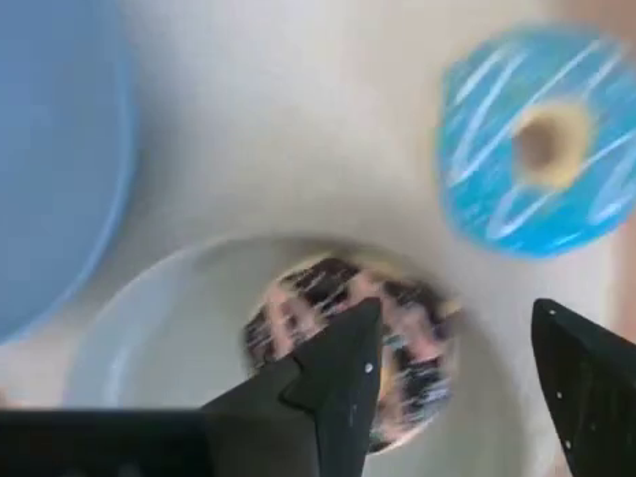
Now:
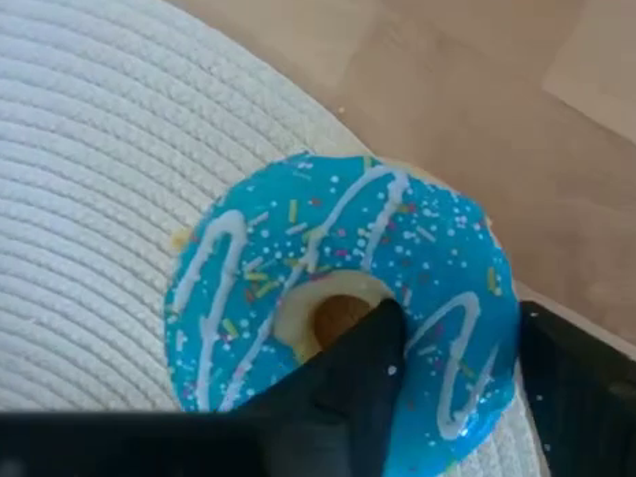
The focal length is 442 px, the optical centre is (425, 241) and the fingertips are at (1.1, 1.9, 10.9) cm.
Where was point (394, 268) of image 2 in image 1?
[599, 105]
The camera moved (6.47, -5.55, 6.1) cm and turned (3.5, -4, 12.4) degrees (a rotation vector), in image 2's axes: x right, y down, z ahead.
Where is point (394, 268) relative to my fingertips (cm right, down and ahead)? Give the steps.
Match in image 1: (599, 105)
Lens distortion: small
With the camera's turn undone = (599, 105) rotated by (-3.5, 4, -12.4) degrees = (601, 93)
Parallax in x = 601 − 394 = 207 px
Pixels from centre = 601 − 425 = 176 px
Depth = (focal length × move right − pixels from centre × move ahead) ÷ parallax = (442 × 6.47 − 176 × 6.1) ÷ 207 = (2859.74 − 1073.6) ÷ 207 = 1786.14 ÷ 207 = 8.6 cm
Right of the camera = (x − centre x) × depth ÷ focal length = (394 − 425) × 8.6 ÷ 442 = -0.6 cm
Down from the camera = (y − centre y) × depth ÷ focal length = (268 − 241) × 8.6 ÷ 442 = 0.5 cm
From the fingertips = (right, down, depth) − fingertips = (-0.6, 0.5, 8.6) − (1.1, 1.9, 10.9) = (-1.7, -1.4, -2.3) cm
If I closed now, would that point be between the fingertips? no
